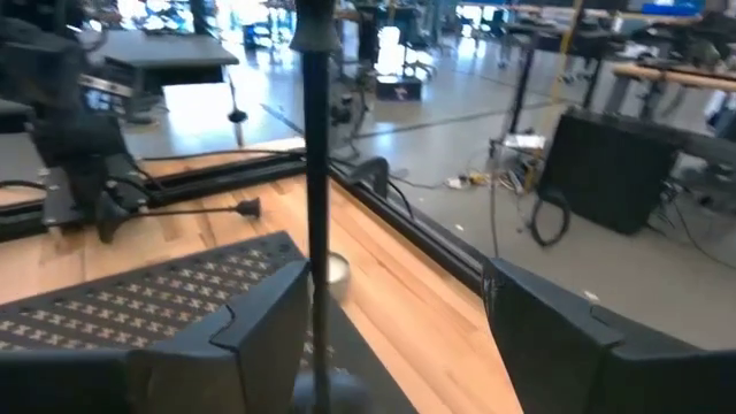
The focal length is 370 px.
Identify whether the stem located at 316,248 is left or right of the gripper in the image.
Answer:
Left.
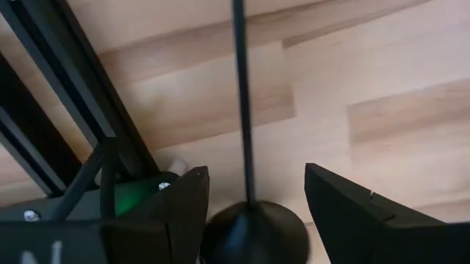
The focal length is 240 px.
Identify whether the black frame rails located at 66,95 is left or right of the gripper in the image.
Answer:
Left.
